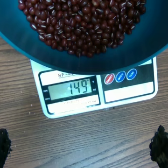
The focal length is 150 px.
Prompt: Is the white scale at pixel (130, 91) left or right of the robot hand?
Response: right

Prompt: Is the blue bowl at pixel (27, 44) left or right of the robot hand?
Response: left

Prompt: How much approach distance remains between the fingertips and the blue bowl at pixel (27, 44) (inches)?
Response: 1.9

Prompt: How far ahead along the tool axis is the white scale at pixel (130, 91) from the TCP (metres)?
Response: 0.102

